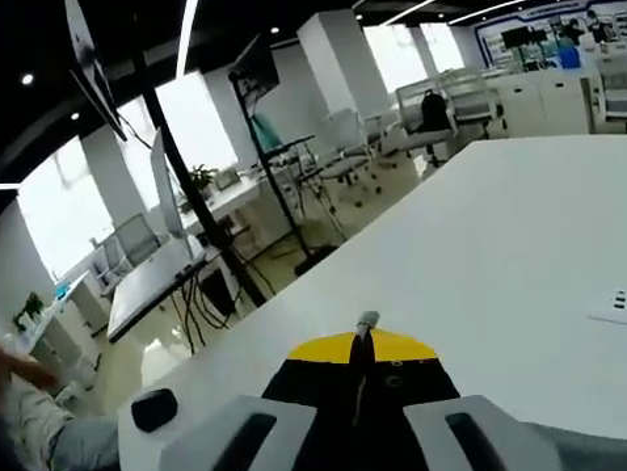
[INFO] viewer distance to pixel (388, 28): 14 ft
[INFO] viewer distance to pixel (205, 3): 7 ft
[INFO] viewer distance to pixel (138, 234): 10 ft
[INFO] viewer distance to pixel (365, 45): 12 ft
[INFO] viewer distance to pixel (244, 158): 14 ft
